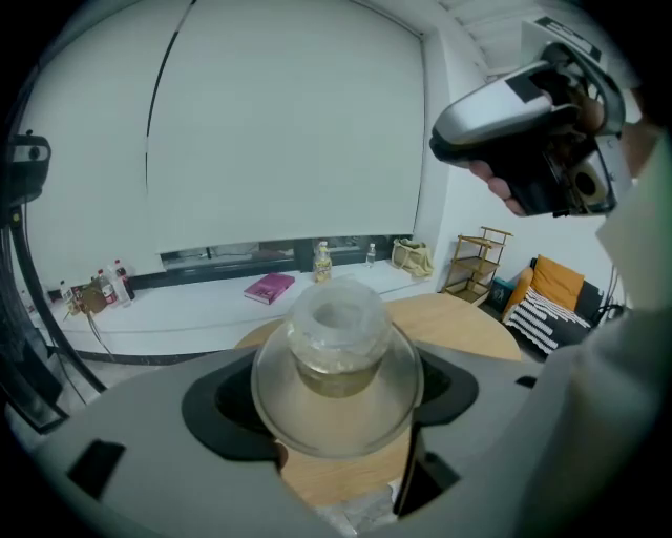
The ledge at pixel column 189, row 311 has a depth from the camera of 60.0 cm.
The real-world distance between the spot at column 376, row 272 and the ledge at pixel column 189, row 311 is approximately 113.9 cm.
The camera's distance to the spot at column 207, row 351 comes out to 67.3 cm.
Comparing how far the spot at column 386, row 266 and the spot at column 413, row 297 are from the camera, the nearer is the spot at column 413, row 297.
